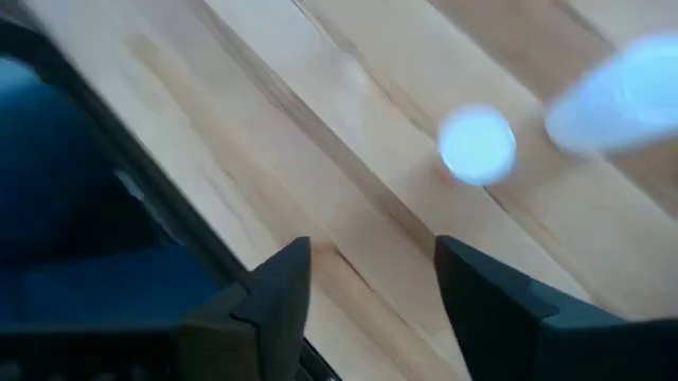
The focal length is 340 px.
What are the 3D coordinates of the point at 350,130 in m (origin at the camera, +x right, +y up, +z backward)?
(0.003, 0.035, -0.200)

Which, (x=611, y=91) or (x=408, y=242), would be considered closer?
(x=611, y=91)

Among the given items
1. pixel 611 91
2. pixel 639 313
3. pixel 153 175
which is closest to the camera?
pixel 611 91

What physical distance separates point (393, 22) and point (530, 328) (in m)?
0.18

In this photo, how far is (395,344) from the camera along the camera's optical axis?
0.19 meters

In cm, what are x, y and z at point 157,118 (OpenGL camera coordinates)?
(-12.4, 4.8, -22.5)

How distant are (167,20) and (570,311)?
10.41 inches

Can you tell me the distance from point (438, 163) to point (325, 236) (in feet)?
0.25

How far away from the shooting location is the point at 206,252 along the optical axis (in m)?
0.21

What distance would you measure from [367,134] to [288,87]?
57mm

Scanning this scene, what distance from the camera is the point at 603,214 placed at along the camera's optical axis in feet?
0.57

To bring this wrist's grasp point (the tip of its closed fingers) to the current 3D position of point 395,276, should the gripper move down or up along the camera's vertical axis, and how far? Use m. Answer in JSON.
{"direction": "down", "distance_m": 0.030}

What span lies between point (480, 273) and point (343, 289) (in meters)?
0.13

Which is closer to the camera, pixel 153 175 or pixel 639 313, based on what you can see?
pixel 639 313

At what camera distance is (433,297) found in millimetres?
188

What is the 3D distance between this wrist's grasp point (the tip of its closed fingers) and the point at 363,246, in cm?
8.9

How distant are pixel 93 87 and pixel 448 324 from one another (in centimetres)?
27.8

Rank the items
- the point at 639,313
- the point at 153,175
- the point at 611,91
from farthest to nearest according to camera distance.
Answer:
1. the point at 153,175
2. the point at 639,313
3. the point at 611,91

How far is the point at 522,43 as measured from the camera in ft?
0.60

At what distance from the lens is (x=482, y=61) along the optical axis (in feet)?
0.61

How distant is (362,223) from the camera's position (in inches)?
7.76

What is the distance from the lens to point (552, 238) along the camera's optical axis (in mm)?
178

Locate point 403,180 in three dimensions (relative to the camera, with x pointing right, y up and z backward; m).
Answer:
(0.033, 0.005, -0.194)

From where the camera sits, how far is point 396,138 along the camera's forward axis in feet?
0.64

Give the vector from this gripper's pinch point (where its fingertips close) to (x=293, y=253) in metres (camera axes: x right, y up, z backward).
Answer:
(-0.024, 0.002, 0.017)

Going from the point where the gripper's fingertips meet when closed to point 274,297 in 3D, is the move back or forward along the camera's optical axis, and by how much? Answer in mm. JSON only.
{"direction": "back", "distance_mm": 41}

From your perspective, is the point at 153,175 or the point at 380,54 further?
the point at 153,175
